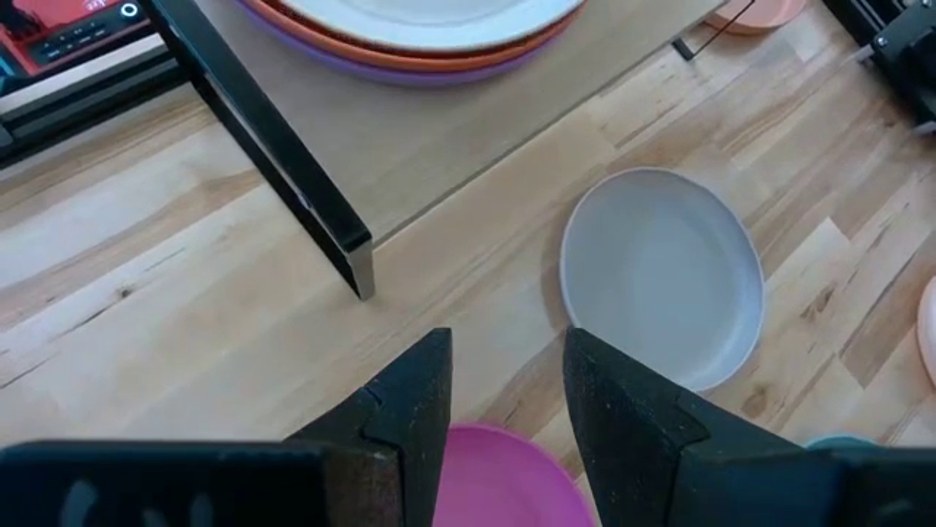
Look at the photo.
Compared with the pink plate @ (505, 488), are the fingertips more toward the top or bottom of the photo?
Top

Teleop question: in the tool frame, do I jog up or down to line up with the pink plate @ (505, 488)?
Down

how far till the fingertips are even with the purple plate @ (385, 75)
~13.0 centimeters

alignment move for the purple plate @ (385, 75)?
Left 4.9 centimeters, up 6.4 centimeters

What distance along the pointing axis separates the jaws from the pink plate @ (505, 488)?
~15.9 centimeters

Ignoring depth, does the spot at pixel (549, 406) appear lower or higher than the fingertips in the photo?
Lower

